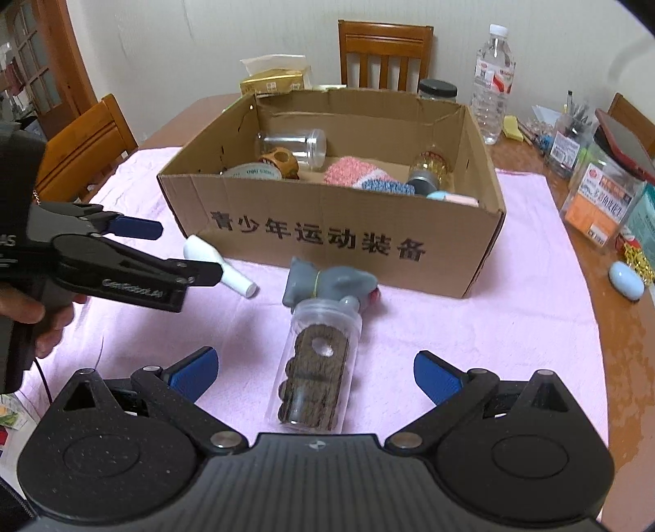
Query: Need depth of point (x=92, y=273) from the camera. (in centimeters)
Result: 12.7 cm or so.
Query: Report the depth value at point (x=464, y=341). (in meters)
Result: Around 0.235 m.
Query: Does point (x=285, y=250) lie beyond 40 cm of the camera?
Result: No
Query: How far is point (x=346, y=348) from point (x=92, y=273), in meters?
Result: It's about 0.164 m.
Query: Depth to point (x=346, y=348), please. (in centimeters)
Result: Around 20.5 cm.
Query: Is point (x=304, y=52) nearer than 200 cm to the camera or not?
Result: Yes
